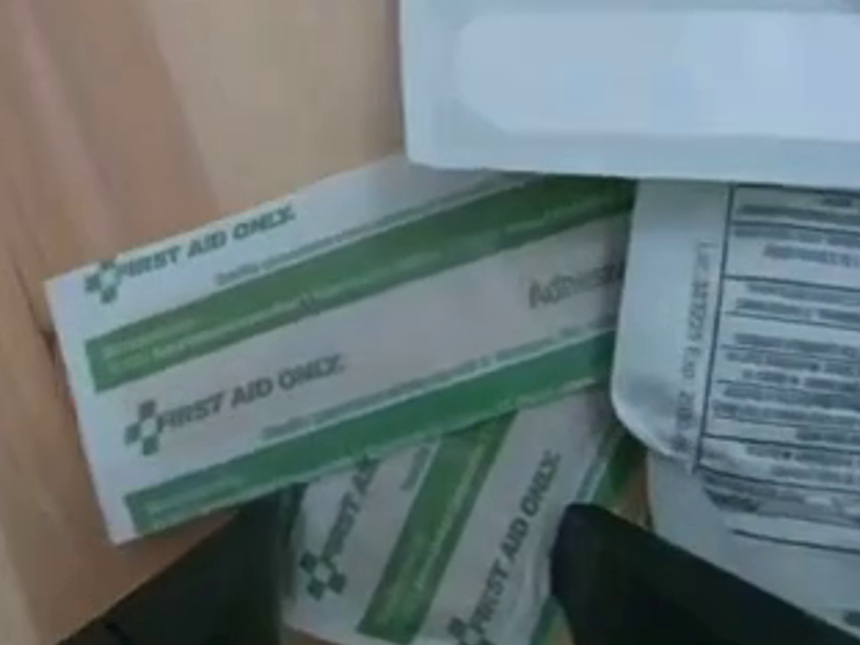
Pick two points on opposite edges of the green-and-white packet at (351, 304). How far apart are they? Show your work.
Real size ~ 3.4 cm
Edges: (311, 185), (400, 449)
Size in the image = sqrt((400 - 311)**2 + (449 - 185)**2) = 279 px
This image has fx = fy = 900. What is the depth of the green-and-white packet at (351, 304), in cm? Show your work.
Depth = focal length * real size / size in the image = 900 * 3.4 / 279 = 11.0 cm
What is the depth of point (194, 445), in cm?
11.0
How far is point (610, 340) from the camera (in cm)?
10.8
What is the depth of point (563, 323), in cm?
10.9
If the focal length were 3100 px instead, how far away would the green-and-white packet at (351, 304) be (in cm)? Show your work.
Depth = focal length * real size / size in the image = 3100 * 3.4 / 279 = 37.8 cm
